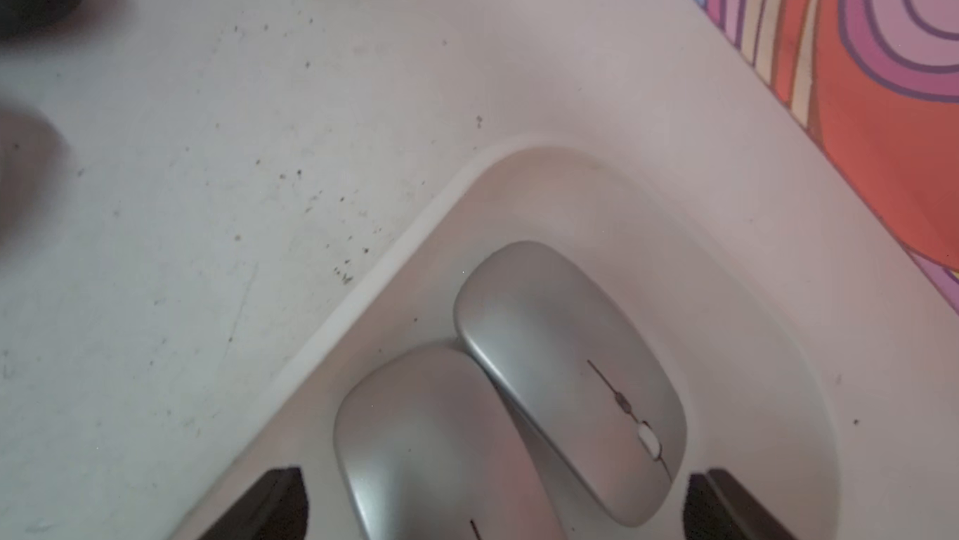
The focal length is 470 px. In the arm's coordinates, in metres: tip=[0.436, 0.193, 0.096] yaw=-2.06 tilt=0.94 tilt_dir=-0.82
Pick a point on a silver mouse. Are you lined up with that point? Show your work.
Silver mouse: at (559, 348)
Spot straight below the gripper: (431, 480)
Error right in the picture ≈ 0.049 m
Error up in the picture ≈ 0.041 m
Picture right, in the arm's axes = (cos(yaw), sin(yaw)) = (cos(-2.06), sin(-2.06)) = (-0.470, -0.883)
Picture up, in the arm's axes = (-sin(yaw), cos(yaw)) = (0.883, -0.470)
Move = error right · picture right + error up · picture up = 0.049 · (-0.470, -0.883) + 0.041 · (0.883, -0.470) = (0.013, -0.063) m
Goal = tip + move = (0.436, 0.193) + (0.013, -0.063) = (0.449, 0.130) m
Length of the move = √(0.013² + (-0.063)²) = 0.064 m
Lined up (within 0.02 m)? 0.064 ≥ 0.02, so no
